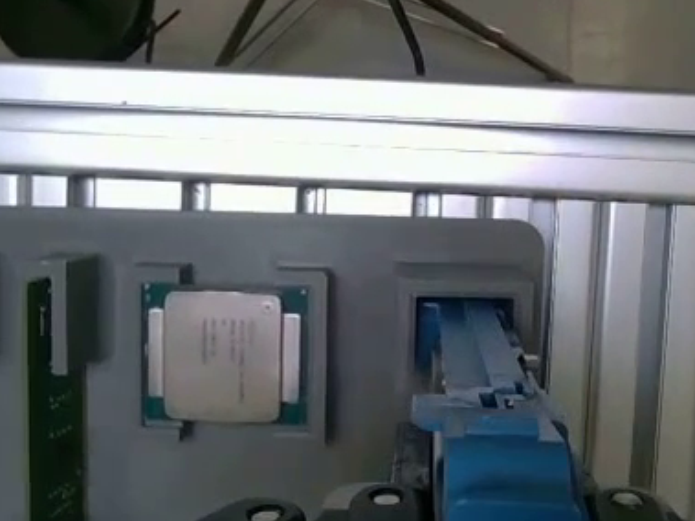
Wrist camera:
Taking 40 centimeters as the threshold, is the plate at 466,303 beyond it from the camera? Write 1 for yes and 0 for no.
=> 0
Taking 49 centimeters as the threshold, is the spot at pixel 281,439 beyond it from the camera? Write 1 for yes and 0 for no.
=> 0
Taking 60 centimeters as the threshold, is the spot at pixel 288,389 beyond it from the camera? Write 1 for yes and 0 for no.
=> 0
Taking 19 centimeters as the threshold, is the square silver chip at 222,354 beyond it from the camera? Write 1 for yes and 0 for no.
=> 1
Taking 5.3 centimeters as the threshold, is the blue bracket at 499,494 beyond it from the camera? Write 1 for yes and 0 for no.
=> 1
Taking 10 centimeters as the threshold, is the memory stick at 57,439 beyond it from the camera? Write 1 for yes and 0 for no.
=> 1
